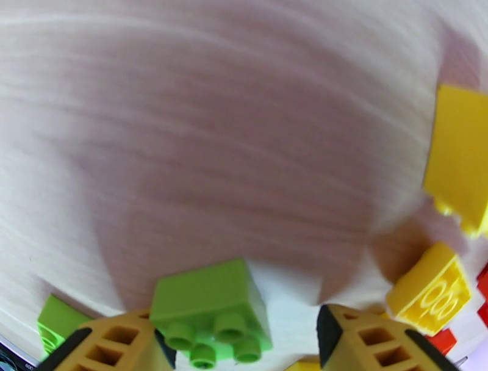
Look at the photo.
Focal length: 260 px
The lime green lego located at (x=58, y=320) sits 0.090 meters from the gripper's fingertips.
